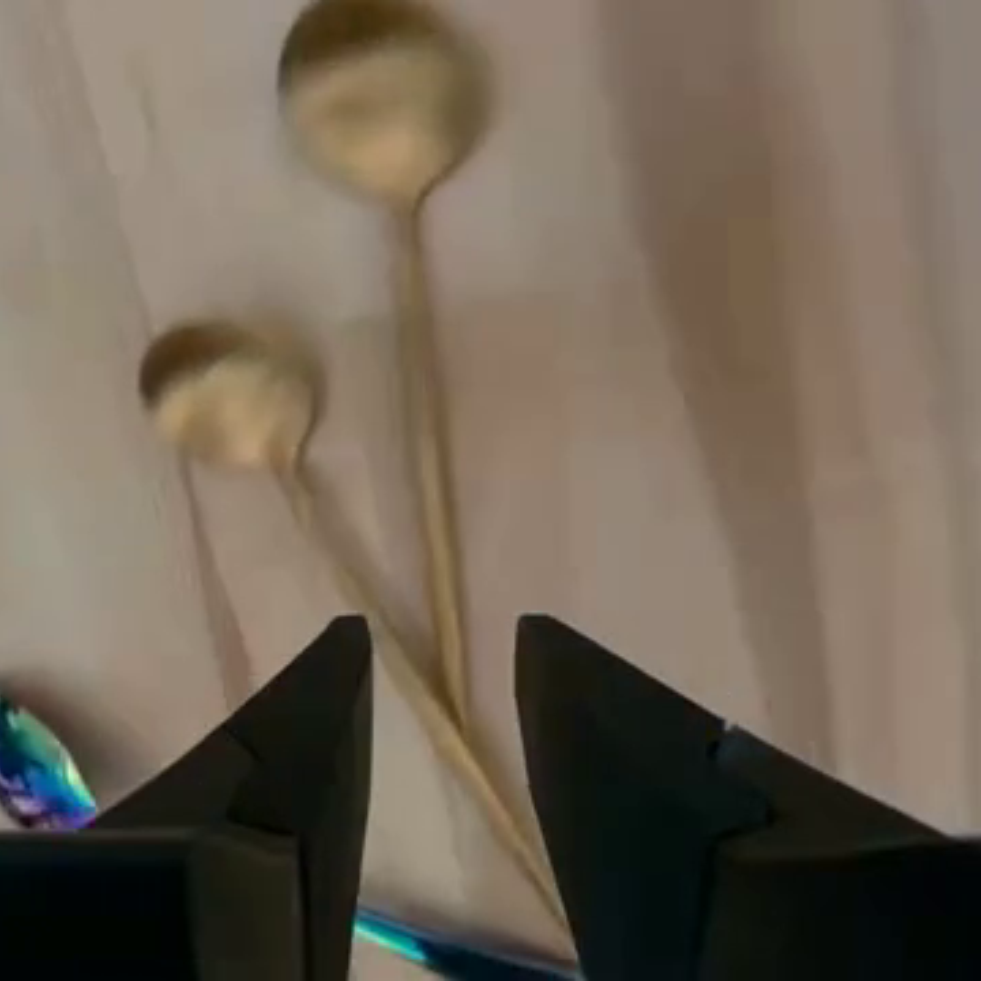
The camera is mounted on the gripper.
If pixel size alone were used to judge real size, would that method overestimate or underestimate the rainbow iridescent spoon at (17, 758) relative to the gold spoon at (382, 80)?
underestimate
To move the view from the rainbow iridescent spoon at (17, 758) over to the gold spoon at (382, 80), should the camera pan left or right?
right
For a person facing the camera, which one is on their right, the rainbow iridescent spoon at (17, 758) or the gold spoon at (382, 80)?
the rainbow iridescent spoon
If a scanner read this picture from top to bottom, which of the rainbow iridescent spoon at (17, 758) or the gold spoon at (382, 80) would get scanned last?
the rainbow iridescent spoon
